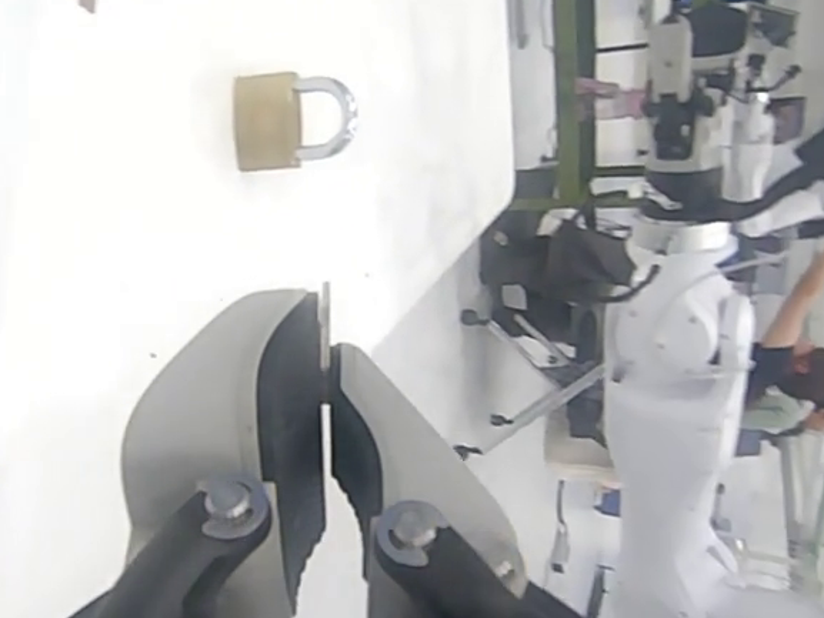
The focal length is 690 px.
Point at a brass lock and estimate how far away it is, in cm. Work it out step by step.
Position in the image: (270, 119)
Endpoints: (292, 73), (298, 166)
Apparent size = √((298 - 292)² + (166 - 73)²) = 93 px
Physical size ≈ 4.3 cm
Depth = focal length · physical size / apparent size = 690 · 4.3 / 93 = 31.9 cm
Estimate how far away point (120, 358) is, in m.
0.279
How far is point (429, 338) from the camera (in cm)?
222.6
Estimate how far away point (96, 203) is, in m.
0.263
